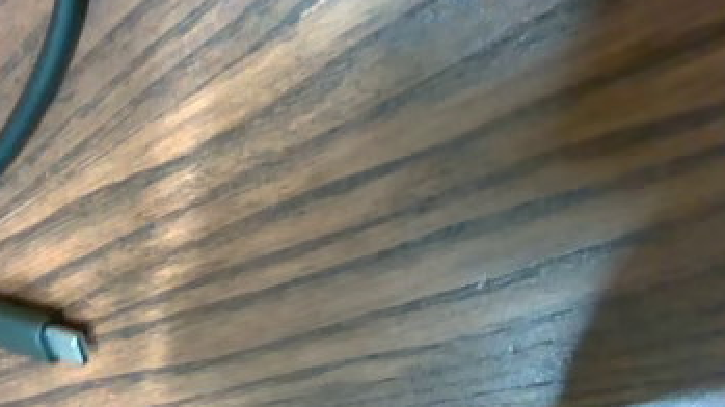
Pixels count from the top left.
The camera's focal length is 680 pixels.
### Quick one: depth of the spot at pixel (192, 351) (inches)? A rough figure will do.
5

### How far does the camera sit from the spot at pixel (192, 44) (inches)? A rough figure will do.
4

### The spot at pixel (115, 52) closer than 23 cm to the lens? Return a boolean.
true

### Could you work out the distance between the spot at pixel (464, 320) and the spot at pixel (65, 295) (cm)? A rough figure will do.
8

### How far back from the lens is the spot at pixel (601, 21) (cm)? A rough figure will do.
8

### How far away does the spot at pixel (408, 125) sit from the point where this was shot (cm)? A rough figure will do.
9

